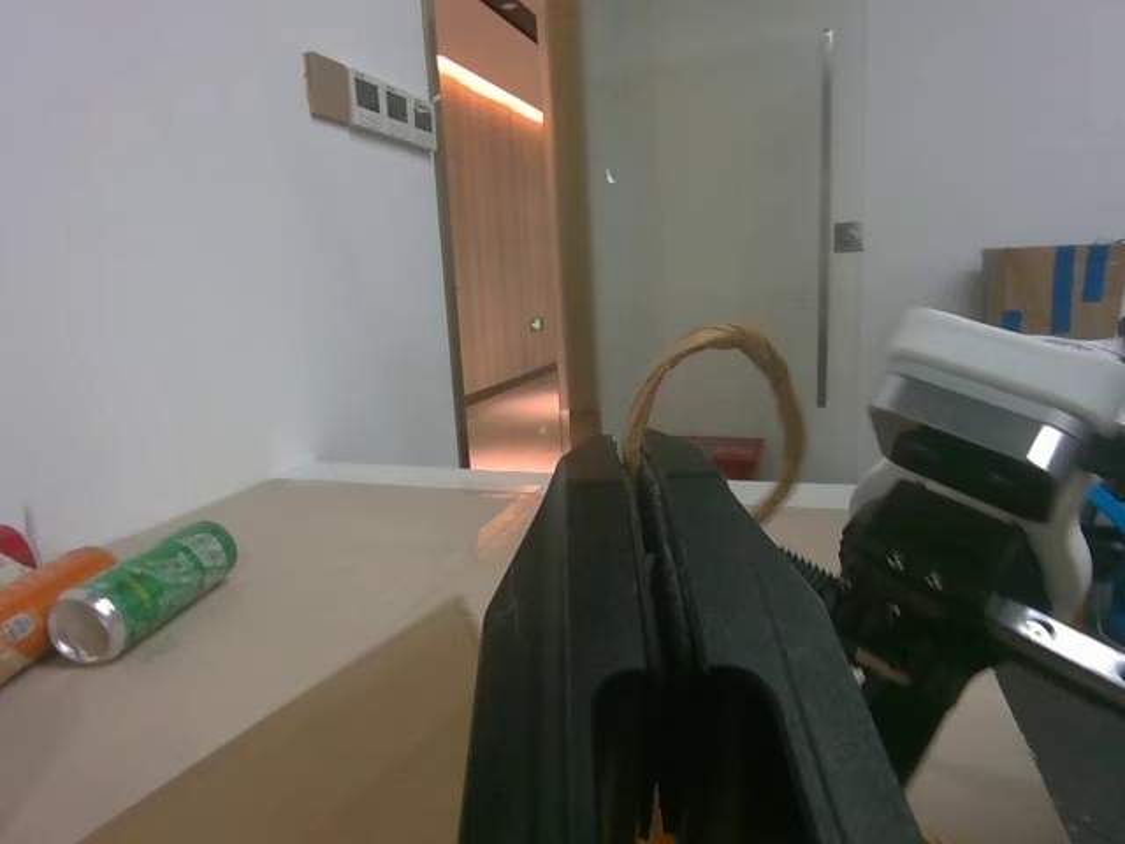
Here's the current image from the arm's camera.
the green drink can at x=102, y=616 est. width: 5.5cm
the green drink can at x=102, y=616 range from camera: 46.0cm
